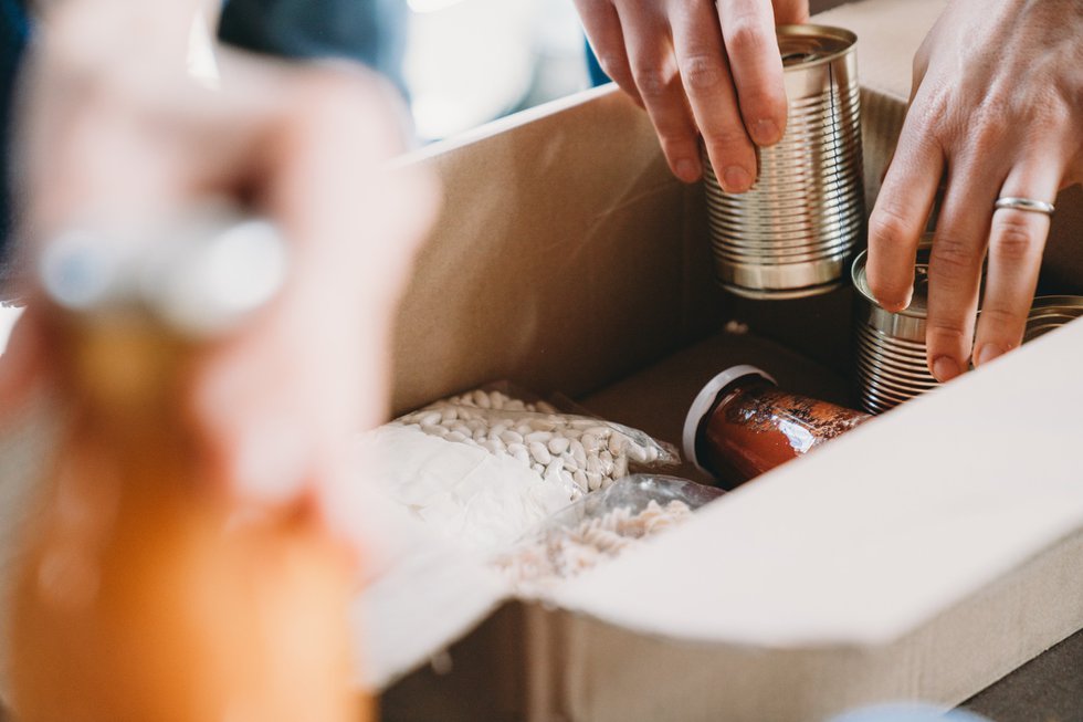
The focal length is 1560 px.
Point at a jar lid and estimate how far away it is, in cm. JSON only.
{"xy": [710, 401], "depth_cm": 73.6}
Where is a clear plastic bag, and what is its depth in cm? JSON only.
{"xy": [543, 437], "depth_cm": 72.6}
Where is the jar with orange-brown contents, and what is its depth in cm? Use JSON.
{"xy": [757, 426], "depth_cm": 71.2}
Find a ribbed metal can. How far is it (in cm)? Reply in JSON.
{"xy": [797, 180], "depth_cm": 69.7}
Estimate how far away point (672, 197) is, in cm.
83.6
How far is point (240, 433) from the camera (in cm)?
53.1
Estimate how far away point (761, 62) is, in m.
0.66
